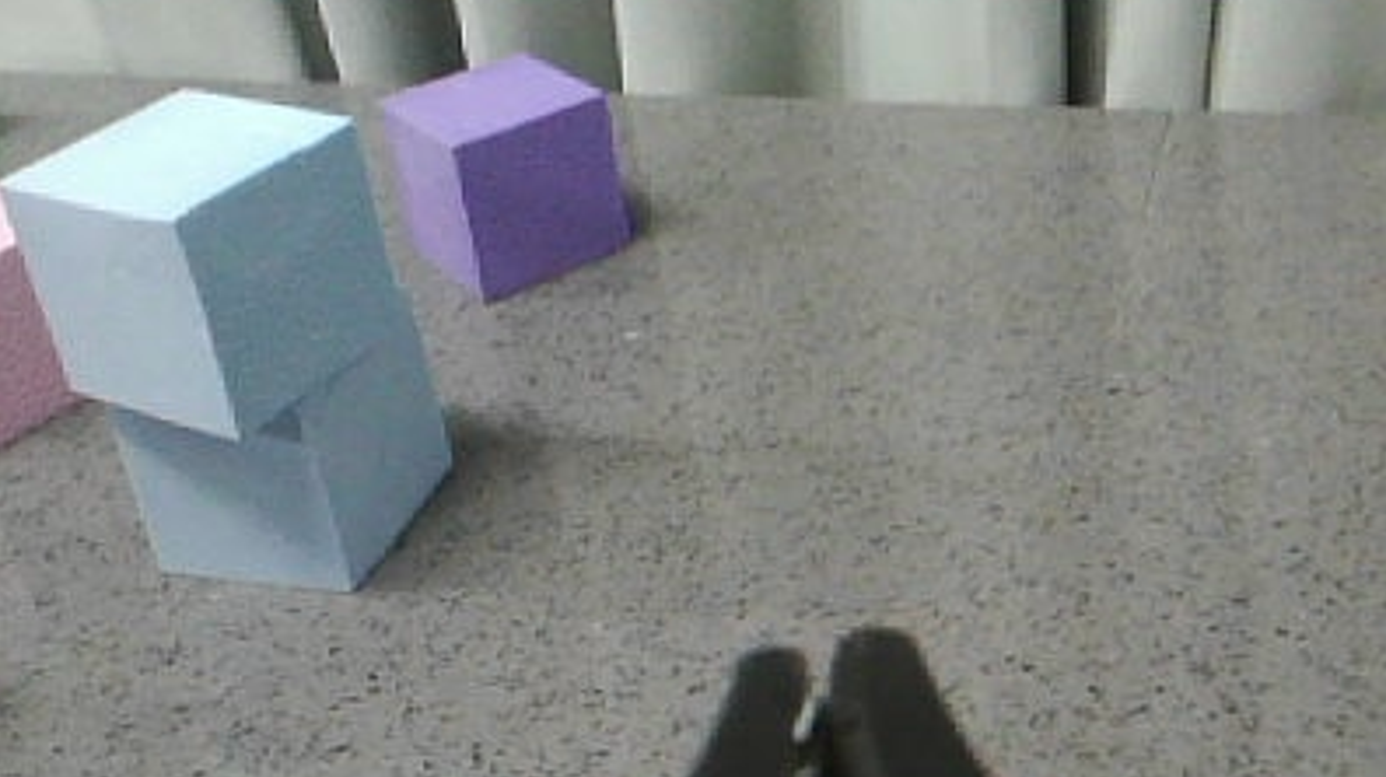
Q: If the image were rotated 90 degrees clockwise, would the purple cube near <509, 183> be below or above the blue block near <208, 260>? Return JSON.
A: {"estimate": "below"}
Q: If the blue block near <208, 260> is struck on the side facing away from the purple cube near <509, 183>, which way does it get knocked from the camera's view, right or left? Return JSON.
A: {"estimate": "right"}
